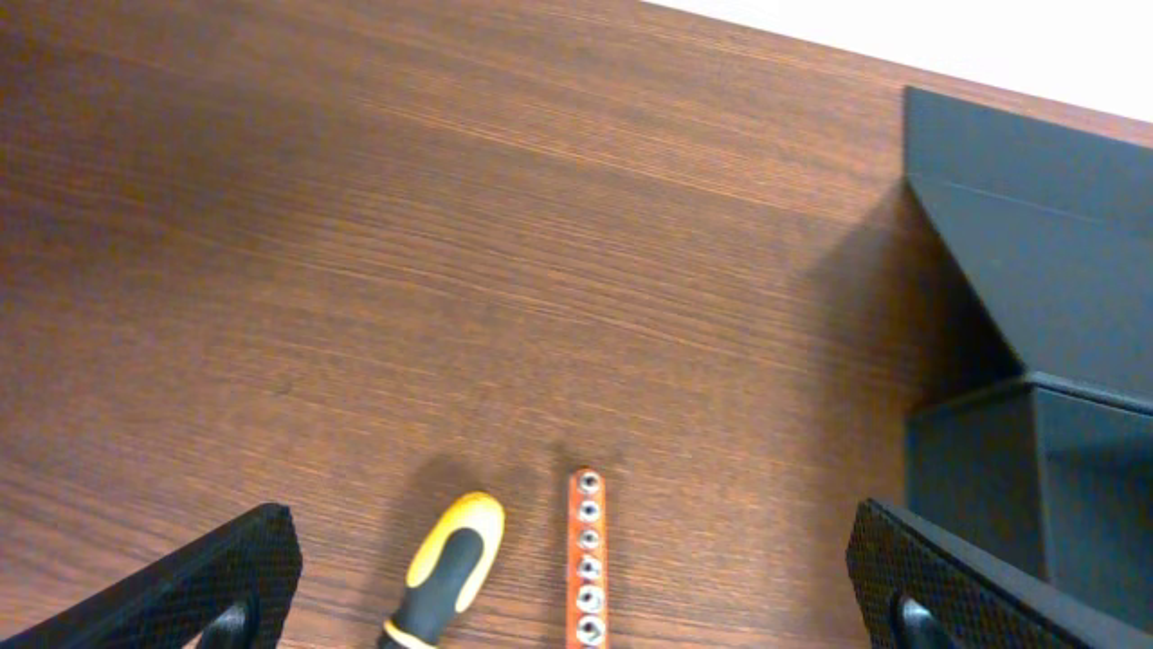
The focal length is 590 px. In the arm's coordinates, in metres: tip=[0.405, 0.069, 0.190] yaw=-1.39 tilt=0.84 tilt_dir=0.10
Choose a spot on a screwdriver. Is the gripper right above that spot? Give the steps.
Screwdriver: at (454, 557)
Where the gripper would land: (534, 548)
Offset right in the picture ≈ -0.034 m
Offset up in the picture ≈ -0.004 m
Picture right, in the arm's axes = (cos(yaw), sin(yaw)) = (cos(-1.39), sin(-1.39)) = (0.180, -0.984)
Picture up, in the arm's axes = (-sin(yaw), cos(yaw)) = (0.984, 0.180)
Move = offset right * picture right + offset up * picture up = -0.034 * (0.180, -0.984) + (-0.004) * (0.984, 0.180) = (-0.010, 0.033) m
Target = tip + move = (0.405, 0.069) + (-0.010, 0.033) = (0.395, 0.102) m
Distance to move = sqrt((-0.010)^2 + 0.033^2) = 0.034 m
Lined up (within 0.02 m)? 0.034 >= 0.02, so no
